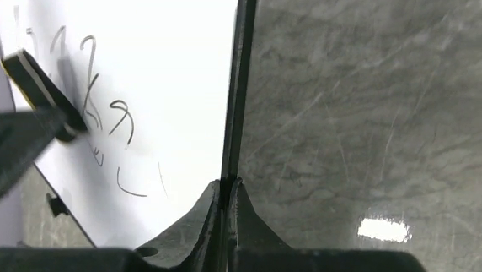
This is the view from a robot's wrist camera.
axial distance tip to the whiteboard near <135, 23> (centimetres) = 8.7
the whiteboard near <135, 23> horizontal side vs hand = left
